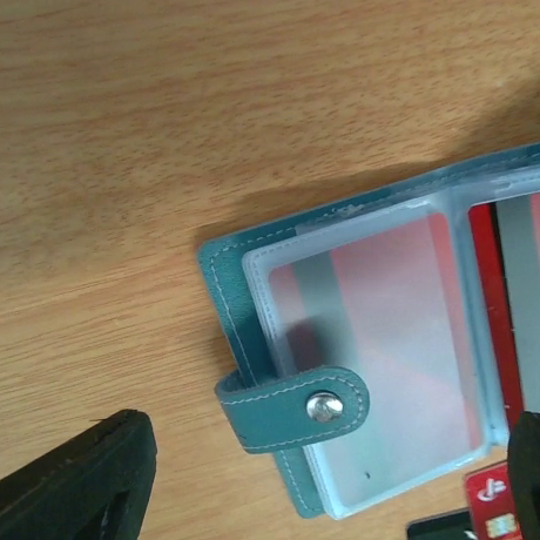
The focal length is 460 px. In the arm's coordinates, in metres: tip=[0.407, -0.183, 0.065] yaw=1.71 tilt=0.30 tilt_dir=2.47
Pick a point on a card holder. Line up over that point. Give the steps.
Card holder: at (351, 304)
Where the gripper would land: (312, 384)
Gap right in the image ≈ 0.013 m
Gap up in the image ≈ 0.016 m
Image right, in the arm's axes = (cos(yaw), sin(yaw)) = (cos(1.71), sin(1.71)) = (-0.139, 0.990)
Image up, in the arm's axes = (-sin(yaw), cos(yaw)) = (-0.990, -0.139)
Move = gap right * image right + gap up * image up = 0.013 * (-0.139, 0.990) + 0.016 * (-0.990, -0.139) = (-0.018, 0.011) m
New position = tip + move = (0.407, -0.183) + (-0.018, 0.011) = (0.389, -0.172) m
Distance to move = sqrt((-0.018)^2 + 0.011^2) = 0.021 m
Lined up already (within 0.02 m)? 0.021 >= 0.02, so no
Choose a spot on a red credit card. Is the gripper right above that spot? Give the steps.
Red credit card: at (487, 486)
Where the gripper would land: (312, 384)
Gap right in the image ≈ 0.074 m
Gap up in the image ≈ -0.066 m
Image right, in the arm's axes = (cos(yaw), sin(yaw)) = (cos(1.71), sin(1.71)) = (-0.139, 0.990)
Image up, in the arm's axes = (-sin(yaw), cos(yaw)) = (-0.990, -0.139)
Move = gap right * image right + gap up * image up = 0.074 * (-0.139, 0.990) + (-0.066) * (-0.990, -0.139) = (0.055, 0.082) m
New position = tip + move = (0.407, -0.183) + (0.055, 0.082) = (0.462, -0.101) m
Distance to move = sqrt(0.055^2 + 0.082^2) = 0.099 m
Lined up (within 0.02 m)? 0.099 >= 0.02, so no
